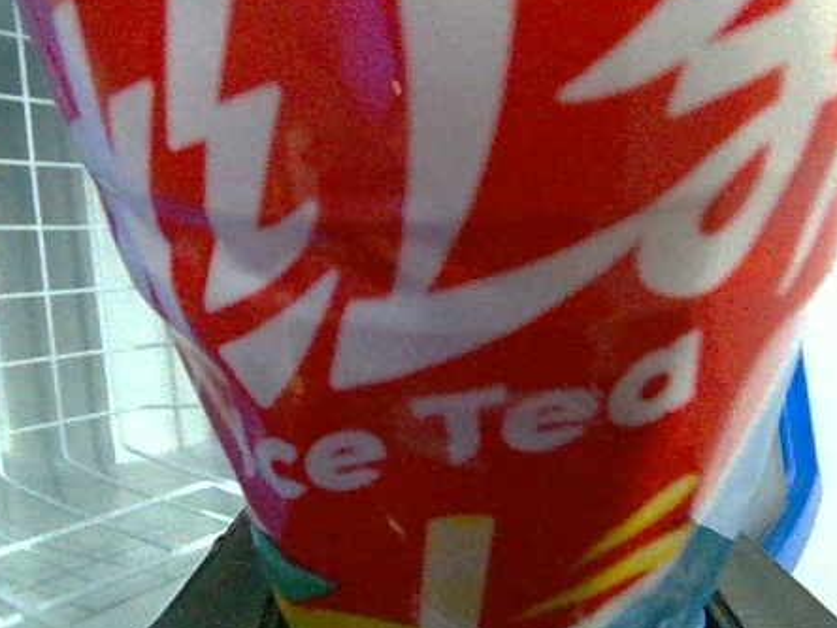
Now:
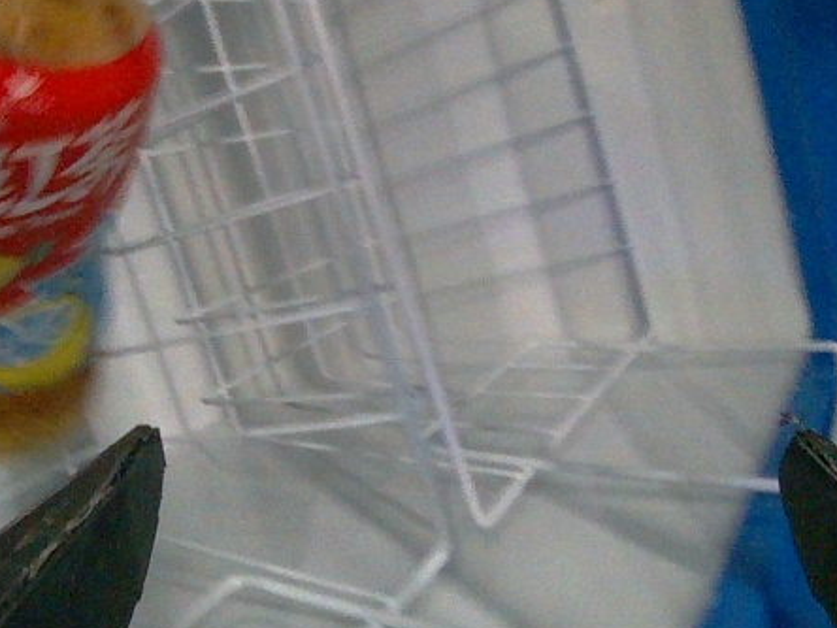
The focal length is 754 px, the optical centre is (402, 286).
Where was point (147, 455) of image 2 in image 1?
on the gripper
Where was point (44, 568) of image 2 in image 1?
on the gripper
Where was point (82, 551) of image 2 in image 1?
on the gripper
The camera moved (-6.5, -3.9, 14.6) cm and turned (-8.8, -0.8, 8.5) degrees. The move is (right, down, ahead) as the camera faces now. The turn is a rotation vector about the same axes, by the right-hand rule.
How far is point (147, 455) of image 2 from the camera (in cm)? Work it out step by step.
In image 1: it moves with the camera, so can't triangulate
Depth ≈ 9.7 cm
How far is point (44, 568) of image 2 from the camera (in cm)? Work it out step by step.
In image 1: it moves with the camera, so can't triangulate
Depth ≈ 7.4 cm
